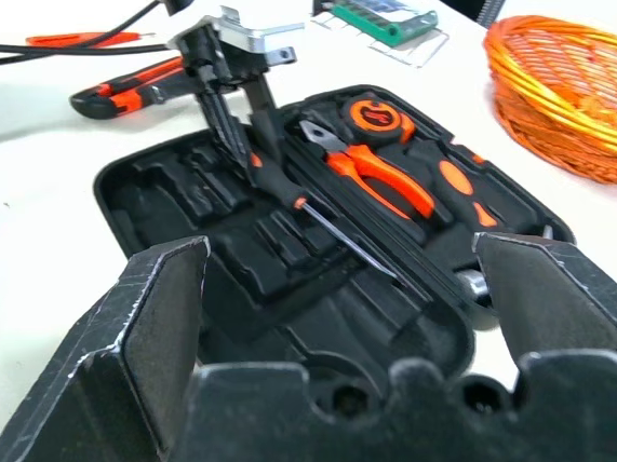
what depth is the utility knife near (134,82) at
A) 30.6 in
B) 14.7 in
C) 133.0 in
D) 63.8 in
B
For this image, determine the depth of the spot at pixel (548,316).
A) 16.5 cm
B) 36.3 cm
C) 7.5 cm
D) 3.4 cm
C
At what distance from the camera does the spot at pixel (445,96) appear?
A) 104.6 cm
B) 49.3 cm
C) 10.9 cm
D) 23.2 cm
B
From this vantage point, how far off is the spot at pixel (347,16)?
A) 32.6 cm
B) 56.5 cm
B
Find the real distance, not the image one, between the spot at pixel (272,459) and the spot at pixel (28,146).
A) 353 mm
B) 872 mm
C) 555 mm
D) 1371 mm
A
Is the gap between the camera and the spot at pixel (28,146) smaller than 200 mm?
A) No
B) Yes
A
